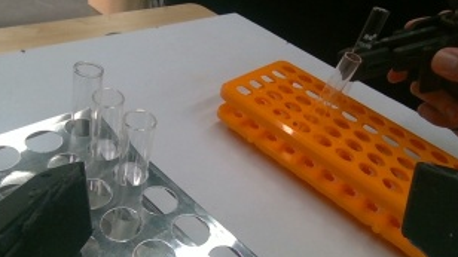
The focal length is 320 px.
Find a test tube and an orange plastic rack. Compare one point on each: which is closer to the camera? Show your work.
Test tube: pixel (86, 70), depth ≈ 17.2 cm
Orange plastic rack: pixel (342, 147), depth ≈ 28.1 cm
Comparison: 17.2 < 28.1
Answer: test tube
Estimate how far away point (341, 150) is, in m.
0.282
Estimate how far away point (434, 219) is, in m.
0.078
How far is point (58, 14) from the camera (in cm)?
186.7
